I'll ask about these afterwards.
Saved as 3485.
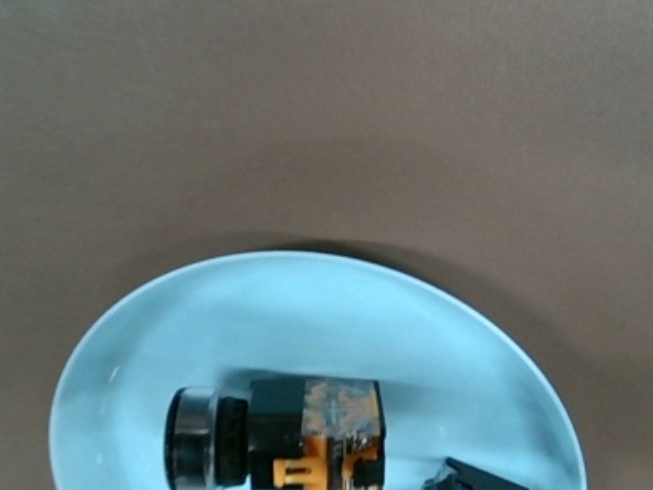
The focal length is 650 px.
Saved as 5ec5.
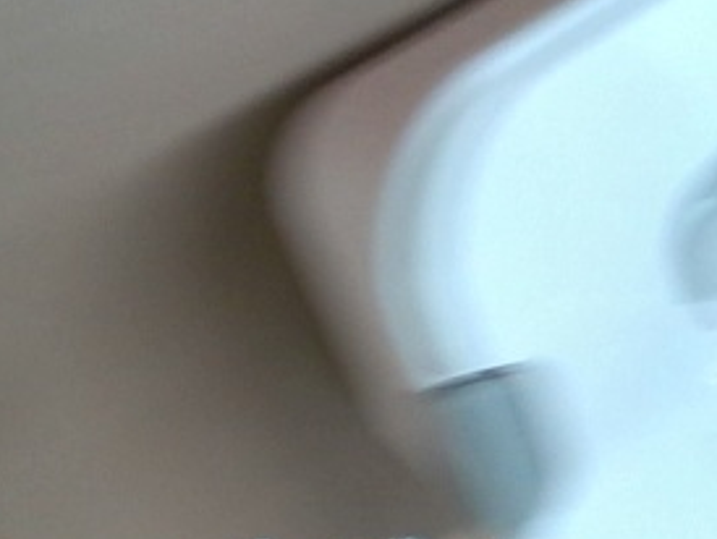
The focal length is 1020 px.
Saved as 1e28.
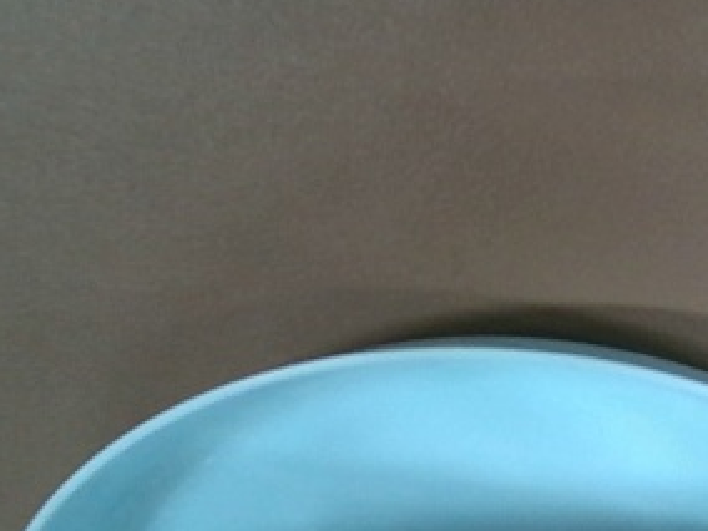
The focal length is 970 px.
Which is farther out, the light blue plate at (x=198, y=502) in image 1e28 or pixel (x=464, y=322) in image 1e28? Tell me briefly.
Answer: the light blue plate at (x=198, y=502) in image 1e28
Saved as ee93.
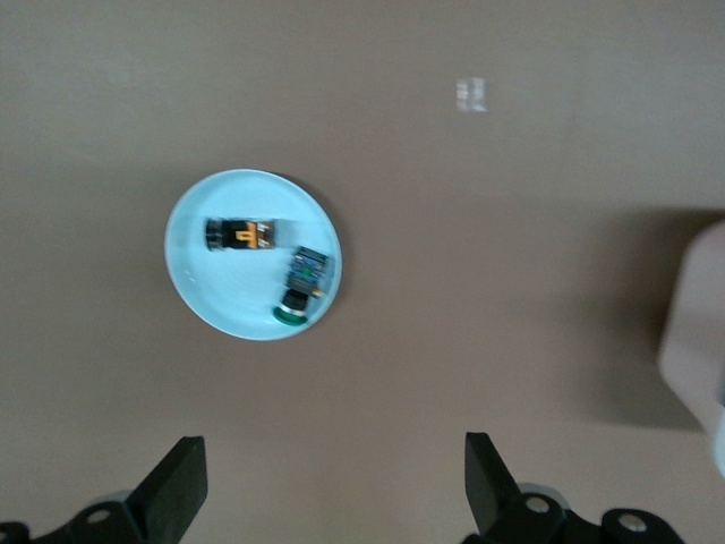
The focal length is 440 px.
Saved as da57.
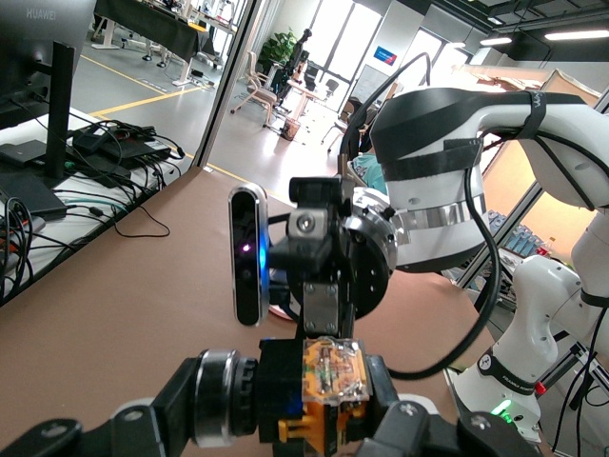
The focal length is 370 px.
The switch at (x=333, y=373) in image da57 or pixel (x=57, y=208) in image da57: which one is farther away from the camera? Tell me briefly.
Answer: The more distant is pixel (x=57, y=208) in image da57.
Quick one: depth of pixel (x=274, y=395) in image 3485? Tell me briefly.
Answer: Estimated at 202 mm.
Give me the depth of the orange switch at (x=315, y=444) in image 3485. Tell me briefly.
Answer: Close to 187 mm.
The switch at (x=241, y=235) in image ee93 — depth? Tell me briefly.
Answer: Maybe 429 mm.
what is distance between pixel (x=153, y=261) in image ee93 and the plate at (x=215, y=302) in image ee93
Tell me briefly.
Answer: Around 82 mm.
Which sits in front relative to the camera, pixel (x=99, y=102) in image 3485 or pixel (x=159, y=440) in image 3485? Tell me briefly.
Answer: I'd say pixel (x=99, y=102) in image 3485.
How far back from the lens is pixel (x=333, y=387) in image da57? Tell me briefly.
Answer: Somewhere near 129 mm.
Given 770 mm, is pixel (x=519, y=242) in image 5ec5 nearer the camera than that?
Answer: Yes
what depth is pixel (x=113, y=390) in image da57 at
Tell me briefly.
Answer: Roughly 580 mm.
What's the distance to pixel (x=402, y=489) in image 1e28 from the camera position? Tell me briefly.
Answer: Maybe 150 mm.
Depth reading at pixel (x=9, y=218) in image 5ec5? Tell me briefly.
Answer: Approximately 390 mm.
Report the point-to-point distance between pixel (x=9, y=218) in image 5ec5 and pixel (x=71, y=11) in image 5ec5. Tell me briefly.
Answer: Roughly 83 mm.
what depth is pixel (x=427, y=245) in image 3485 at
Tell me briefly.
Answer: About 197 mm.
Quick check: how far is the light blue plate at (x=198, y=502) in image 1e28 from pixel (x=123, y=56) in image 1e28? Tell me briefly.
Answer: Around 70 mm, point to point.
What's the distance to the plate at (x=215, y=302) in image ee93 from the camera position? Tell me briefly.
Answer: It's about 491 mm away.
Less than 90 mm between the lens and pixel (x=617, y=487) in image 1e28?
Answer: No
